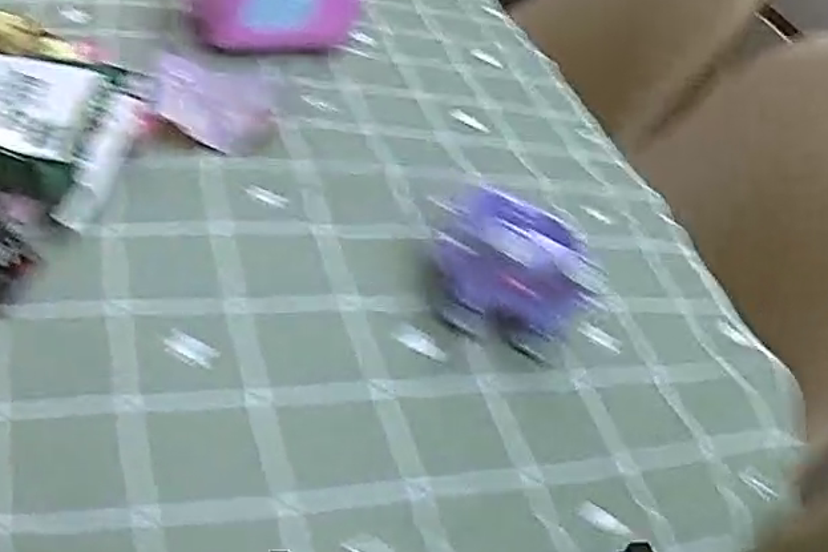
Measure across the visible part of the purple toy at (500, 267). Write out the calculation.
True size ≈ 7.8 cm
Opposite edges: (433, 244), (595, 300)
Apparent size = √((595 - 433)² + (300 - 244)²) = 171 px
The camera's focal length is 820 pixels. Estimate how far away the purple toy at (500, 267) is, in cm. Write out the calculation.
Depth = focal length × true size / apparent size = 820 × 7.8 / 171 = 37.4 cm
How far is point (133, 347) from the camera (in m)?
0.30
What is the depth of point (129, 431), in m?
0.27
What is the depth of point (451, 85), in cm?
53.0
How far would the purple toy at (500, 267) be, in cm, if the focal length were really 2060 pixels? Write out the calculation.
Depth = focal length × true size / apparent size = 2060 × 7.8 / 171 = 94.0 cm
